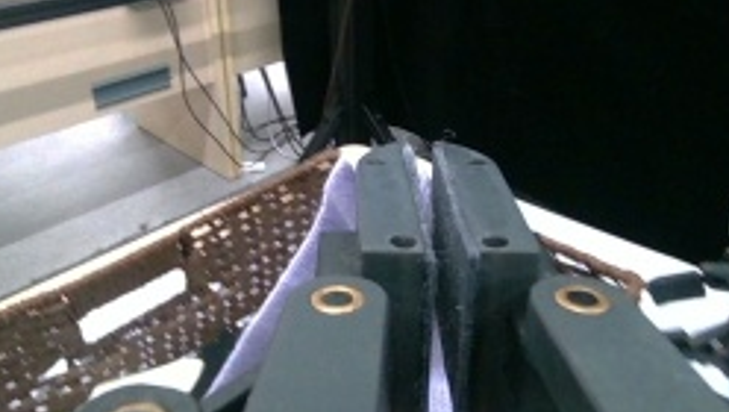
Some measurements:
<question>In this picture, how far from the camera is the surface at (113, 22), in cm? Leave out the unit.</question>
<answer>150.9</answer>
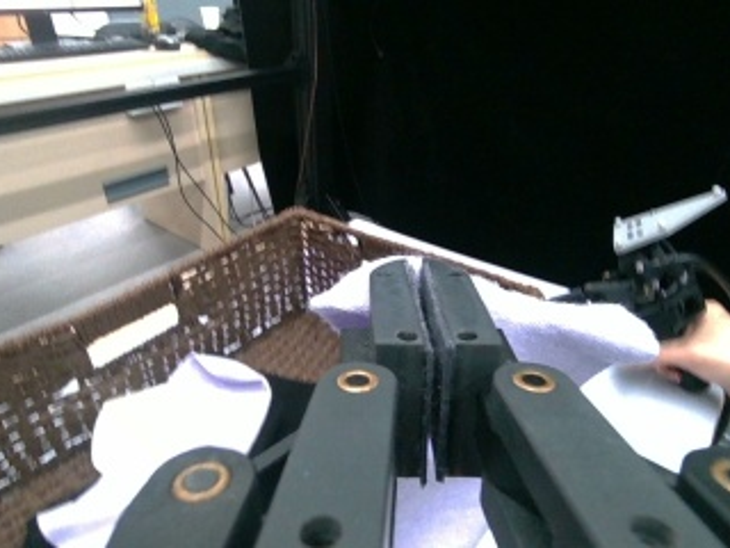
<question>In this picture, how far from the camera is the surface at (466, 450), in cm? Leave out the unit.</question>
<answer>8.4</answer>
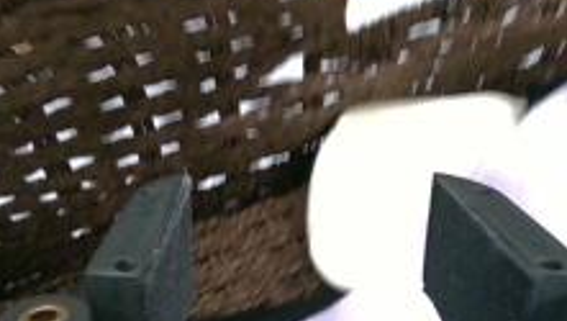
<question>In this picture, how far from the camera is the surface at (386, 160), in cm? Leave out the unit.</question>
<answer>19.5</answer>
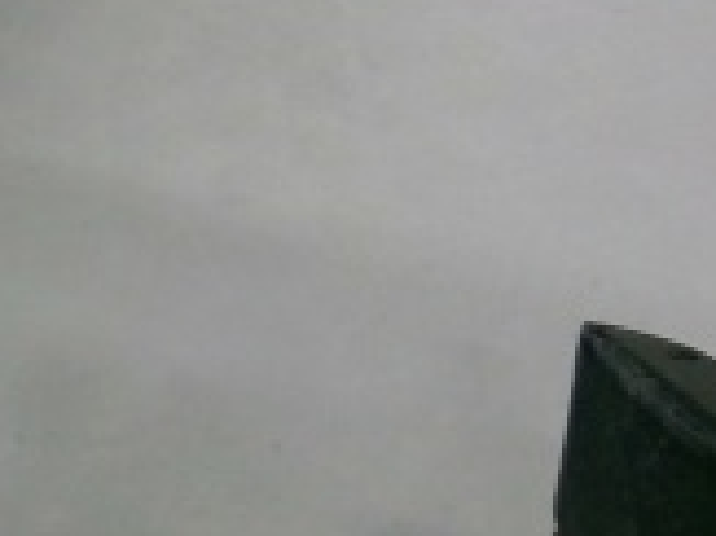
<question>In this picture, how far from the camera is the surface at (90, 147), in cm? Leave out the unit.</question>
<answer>15.1</answer>
